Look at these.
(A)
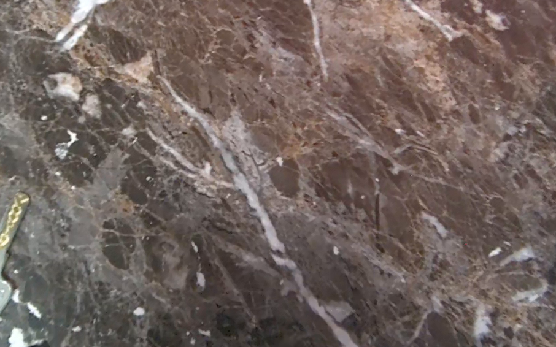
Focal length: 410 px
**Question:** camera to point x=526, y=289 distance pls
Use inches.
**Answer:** Point x=526, y=289 is at a depth of 10.2in.

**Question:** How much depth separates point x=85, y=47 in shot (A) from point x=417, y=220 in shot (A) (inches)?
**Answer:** Point x=417, y=220 in shot (A) is more remote from the camera than point x=85, y=47 in shot (A) by 2.5in.

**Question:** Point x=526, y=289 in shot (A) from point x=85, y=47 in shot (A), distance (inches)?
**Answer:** The straight-line distance between point x=526, y=289 in shot (A) and point x=85, y=47 in shot (A) is 9.7in.

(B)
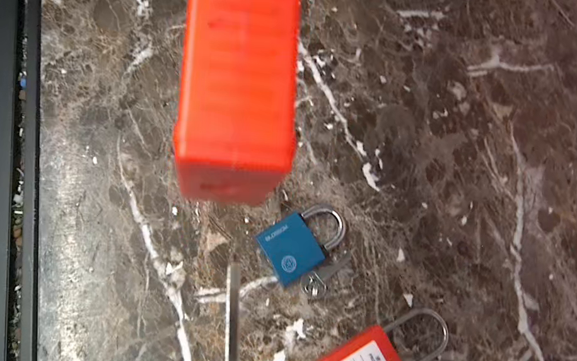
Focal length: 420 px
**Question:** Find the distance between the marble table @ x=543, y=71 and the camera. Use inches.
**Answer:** The distance from the camera to the marble table @ x=543, y=71 comes out to 15.1in.

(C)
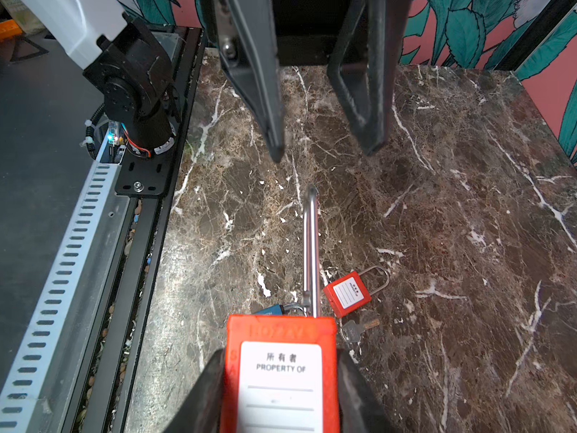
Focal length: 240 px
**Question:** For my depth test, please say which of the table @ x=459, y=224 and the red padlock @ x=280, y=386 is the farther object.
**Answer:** Looking at the table @ x=459, y=224 and the red padlock @ x=280, y=386, the one further back is the table.

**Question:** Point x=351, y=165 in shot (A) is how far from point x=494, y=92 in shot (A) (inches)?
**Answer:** A string stretched from point x=494, y=92 in shot (A) to point x=351, y=165 in shot (A) would measure 4.2in.

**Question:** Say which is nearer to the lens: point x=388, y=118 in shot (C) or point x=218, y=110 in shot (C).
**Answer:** Comparing how far point x=388, y=118 in shot (C) and point x=218, y=110 in shot (C) are from the camera, the nearer is point x=388, y=118 in shot (C).

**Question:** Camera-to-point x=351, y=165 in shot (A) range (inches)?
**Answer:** The estimated depth of point x=351, y=165 in shot (A) from the camera is 8.9in.

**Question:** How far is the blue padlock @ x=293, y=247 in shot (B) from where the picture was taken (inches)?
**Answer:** Looking through the camera, the blue padlock @ x=293, y=247 in shot (B) is about 11.5in away.

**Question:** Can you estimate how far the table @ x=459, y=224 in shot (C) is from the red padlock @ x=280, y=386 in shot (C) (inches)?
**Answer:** The actual distance between the red padlock @ x=280, y=386 in shot (C) and the table @ x=459, y=224 in shot (C) is close to 16.2in.

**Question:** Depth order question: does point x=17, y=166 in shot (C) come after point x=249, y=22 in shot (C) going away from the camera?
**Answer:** yes

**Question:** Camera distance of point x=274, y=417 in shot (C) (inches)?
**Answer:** The depth of point x=274, y=417 in shot (C) is 3.0in.

